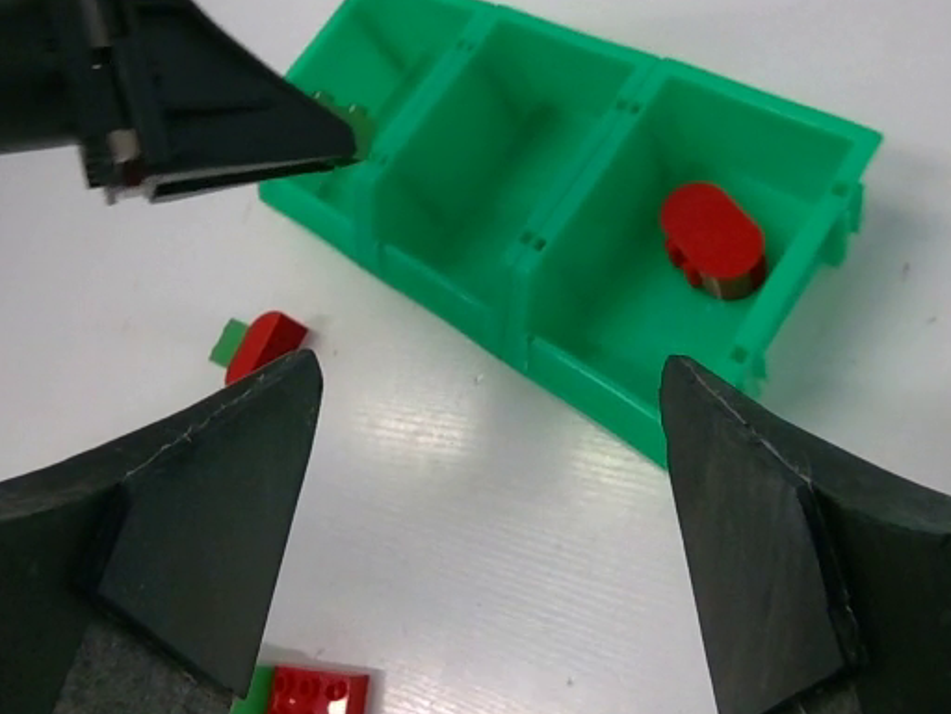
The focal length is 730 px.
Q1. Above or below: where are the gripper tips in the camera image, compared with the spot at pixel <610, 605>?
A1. above

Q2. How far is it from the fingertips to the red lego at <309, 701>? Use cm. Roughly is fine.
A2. about 32 cm

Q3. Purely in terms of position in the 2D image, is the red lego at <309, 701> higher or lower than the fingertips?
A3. lower

